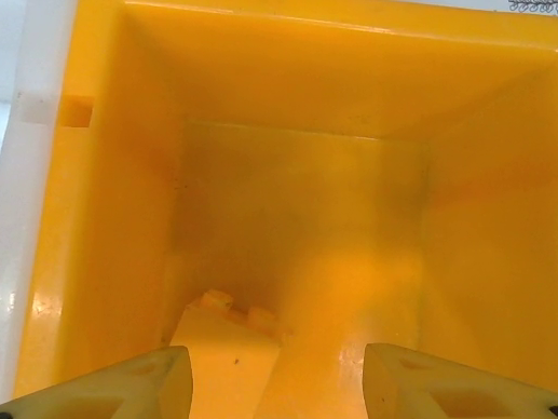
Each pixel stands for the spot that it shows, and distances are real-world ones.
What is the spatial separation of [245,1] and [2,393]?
98mm

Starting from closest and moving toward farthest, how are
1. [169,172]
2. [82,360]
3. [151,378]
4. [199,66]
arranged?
[151,378], [82,360], [199,66], [169,172]

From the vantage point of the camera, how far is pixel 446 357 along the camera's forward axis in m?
0.139

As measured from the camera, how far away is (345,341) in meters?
0.160

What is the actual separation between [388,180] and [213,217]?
0.070 m

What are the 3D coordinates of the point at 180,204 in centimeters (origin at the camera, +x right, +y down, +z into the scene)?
(-3.8, -0.2, 16.2)

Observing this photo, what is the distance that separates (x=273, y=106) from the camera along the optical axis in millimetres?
147

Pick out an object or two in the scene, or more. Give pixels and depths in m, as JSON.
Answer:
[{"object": "orange-yellow bin", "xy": [335, 76], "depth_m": 0.123}]

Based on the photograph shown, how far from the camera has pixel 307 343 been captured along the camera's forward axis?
6.26 inches

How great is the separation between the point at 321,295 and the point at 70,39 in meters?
0.117

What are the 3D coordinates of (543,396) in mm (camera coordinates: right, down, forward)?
(42, 30, 67)

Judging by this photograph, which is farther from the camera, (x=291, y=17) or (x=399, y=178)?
(x=399, y=178)

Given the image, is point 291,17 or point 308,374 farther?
point 308,374

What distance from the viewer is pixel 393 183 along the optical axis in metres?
0.167

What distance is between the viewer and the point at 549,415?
0.062 meters

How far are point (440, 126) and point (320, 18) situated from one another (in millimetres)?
71

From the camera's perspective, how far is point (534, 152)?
0.106 metres

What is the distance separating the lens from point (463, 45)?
0.335ft
